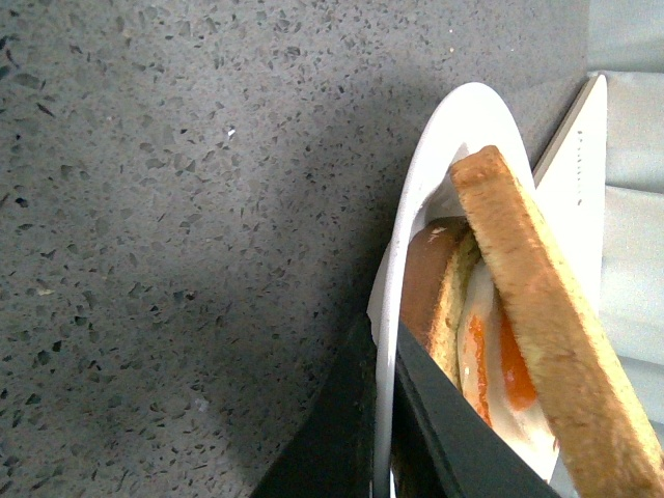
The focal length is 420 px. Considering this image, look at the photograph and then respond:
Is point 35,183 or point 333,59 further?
point 333,59

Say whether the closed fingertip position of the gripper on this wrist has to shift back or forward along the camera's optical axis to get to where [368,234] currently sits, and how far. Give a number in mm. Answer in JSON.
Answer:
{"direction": "forward", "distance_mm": 39}

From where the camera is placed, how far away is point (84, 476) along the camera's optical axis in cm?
8.1

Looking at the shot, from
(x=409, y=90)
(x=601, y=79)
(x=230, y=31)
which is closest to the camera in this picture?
(x=230, y=31)

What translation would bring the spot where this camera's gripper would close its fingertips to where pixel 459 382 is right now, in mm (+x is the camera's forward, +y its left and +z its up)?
(22, -28, -20)

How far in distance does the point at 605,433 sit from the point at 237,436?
9.6 cm

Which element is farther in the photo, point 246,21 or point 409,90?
point 409,90

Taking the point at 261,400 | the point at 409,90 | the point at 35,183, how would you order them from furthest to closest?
the point at 409,90 → the point at 261,400 → the point at 35,183

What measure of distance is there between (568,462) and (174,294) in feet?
0.36

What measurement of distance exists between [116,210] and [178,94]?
0.089 feet

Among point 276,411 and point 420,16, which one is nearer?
point 276,411

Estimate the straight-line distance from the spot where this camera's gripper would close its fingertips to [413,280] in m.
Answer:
0.03

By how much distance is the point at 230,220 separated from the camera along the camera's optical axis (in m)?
0.10

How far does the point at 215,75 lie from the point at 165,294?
0.162 feet

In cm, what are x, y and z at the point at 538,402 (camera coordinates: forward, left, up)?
(12.0, -6.1, -4.3)

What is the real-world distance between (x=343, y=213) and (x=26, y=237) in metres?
0.08

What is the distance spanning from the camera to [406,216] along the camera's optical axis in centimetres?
9.4

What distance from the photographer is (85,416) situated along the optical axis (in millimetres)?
80

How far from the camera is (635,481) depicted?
0.332 feet

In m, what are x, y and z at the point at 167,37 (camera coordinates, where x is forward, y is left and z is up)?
(0.082, 0.033, 0.043)

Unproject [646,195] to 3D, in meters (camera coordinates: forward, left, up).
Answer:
(0.446, -0.343, 0.065)

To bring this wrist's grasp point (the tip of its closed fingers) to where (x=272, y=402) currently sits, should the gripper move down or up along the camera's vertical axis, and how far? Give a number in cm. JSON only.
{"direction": "down", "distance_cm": 2.3}

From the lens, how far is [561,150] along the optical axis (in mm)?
333

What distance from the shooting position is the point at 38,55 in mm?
67

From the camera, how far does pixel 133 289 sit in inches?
3.29

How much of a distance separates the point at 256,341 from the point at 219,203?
0.04 m

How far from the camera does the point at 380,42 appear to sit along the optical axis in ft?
0.45
